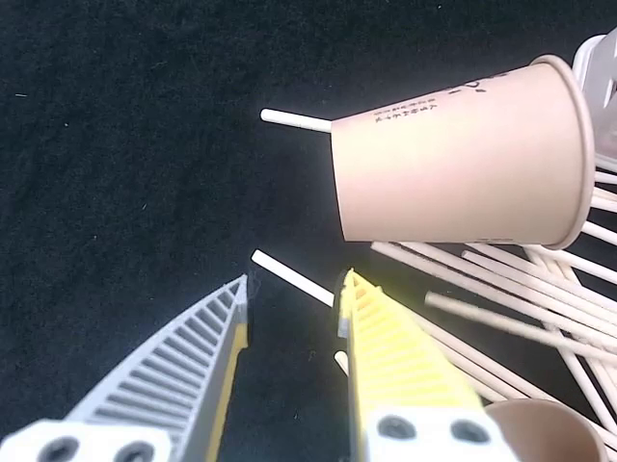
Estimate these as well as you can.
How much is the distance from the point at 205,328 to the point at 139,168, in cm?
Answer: 13.6
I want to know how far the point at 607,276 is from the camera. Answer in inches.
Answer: 8.5
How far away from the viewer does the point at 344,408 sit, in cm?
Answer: 20.6
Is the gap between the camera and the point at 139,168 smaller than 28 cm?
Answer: Yes.
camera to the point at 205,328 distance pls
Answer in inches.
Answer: 4.2
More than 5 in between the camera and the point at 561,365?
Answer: Yes.
